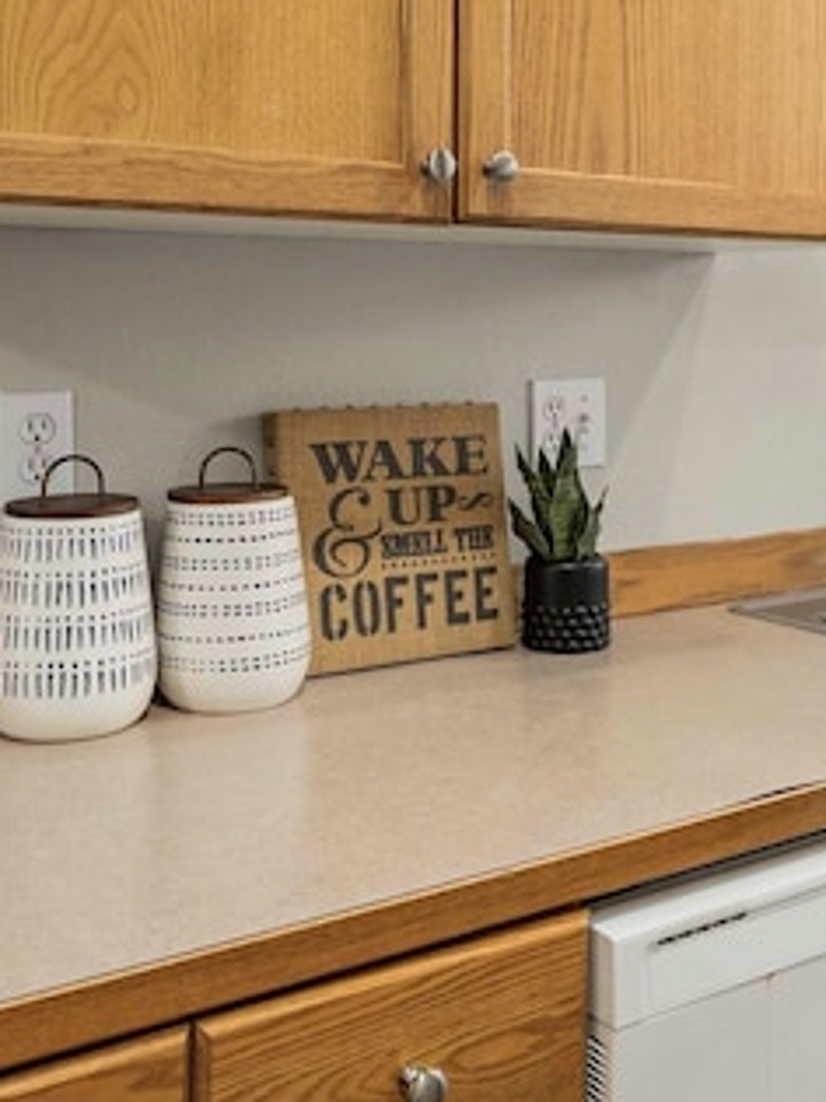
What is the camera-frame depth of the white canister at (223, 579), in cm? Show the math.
Opposite edges: (232, 445), (232, 715)
Real size across the view ≈ 26.7 cm
Size in pixels = 715 − 445 = 270 px
Focal length ≈ 1420 px
Depth = focal length × real size / size in pixels = 1420 × 26.7 / 270 = 140.4 cm
